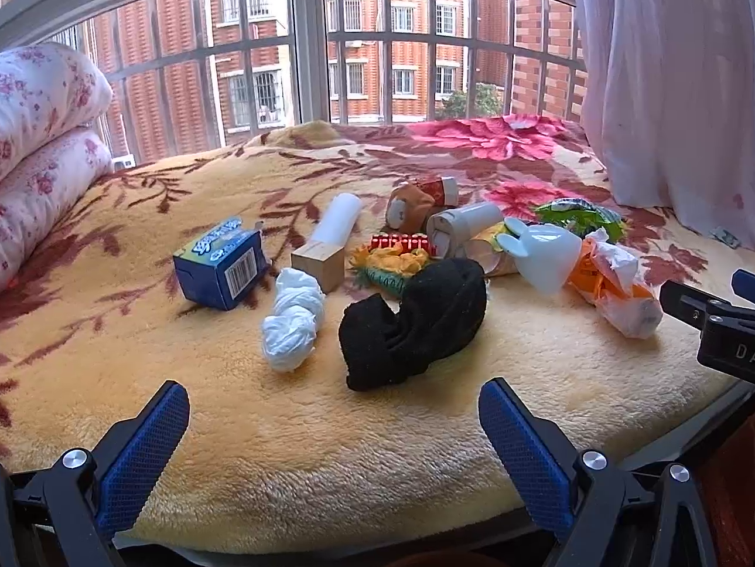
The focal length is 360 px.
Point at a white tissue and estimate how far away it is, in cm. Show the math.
Position in the image: (289, 334)
Edges: (271, 315), (317, 329)
Span in the image = √((317 − 271)² + (329 − 315)²) = 48 px
Actual span ≈ 3.1 cm
Distance from the camera = focal length × actual span / span in the image = 360 × 3.1 / 48 = 23.2 cm
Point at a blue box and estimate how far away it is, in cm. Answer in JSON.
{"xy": [217, 268], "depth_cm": 26.5}
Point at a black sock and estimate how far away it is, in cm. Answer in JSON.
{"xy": [386, 347], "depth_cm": 19.3}
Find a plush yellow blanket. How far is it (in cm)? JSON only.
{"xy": [298, 461], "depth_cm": 17.1}
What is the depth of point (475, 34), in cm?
68.5
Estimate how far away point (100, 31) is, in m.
0.586
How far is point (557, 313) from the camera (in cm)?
25.3
